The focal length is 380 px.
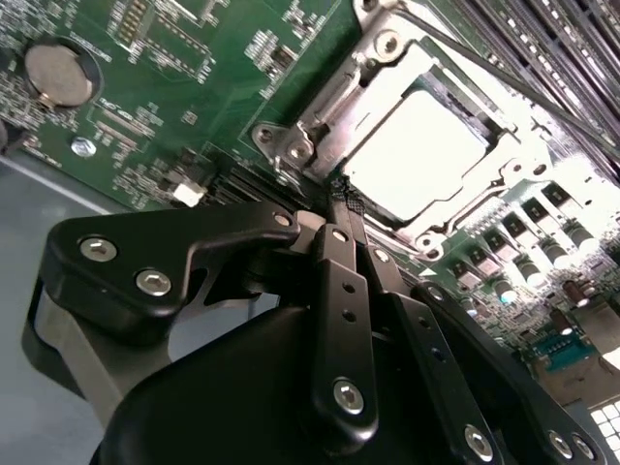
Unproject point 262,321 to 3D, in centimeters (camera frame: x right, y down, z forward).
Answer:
(-1.0, 1.9, 8.2)

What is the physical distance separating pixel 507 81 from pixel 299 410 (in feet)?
0.415

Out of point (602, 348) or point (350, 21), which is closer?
point (350, 21)

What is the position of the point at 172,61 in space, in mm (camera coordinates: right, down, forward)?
(-46, -57, 128)

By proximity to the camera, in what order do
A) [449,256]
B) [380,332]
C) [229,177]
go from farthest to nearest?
[449,256] → [229,177] → [380,332]

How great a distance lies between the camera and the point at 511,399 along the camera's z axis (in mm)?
88

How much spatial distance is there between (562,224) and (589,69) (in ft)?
0.226

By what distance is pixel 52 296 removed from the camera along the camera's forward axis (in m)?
0.070

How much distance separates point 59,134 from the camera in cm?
14.3

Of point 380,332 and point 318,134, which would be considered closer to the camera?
point 380,332

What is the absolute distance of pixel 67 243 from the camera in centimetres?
7.0

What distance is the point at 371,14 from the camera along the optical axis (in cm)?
11.8

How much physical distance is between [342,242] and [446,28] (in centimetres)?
7.6

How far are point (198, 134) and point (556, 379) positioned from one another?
228 mm

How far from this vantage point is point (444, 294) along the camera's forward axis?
0.121 meters

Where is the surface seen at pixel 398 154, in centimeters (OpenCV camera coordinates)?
(3.3, -2.8, 14.0)

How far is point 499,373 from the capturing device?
94 mm

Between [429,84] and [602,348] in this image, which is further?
[602,348]

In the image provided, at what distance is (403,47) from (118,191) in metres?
0.122

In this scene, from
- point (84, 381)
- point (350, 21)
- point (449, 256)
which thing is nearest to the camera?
point (84, 381)

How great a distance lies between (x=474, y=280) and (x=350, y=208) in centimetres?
7.7

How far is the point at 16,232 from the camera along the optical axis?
0.535ft

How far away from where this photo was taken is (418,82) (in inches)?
5.03
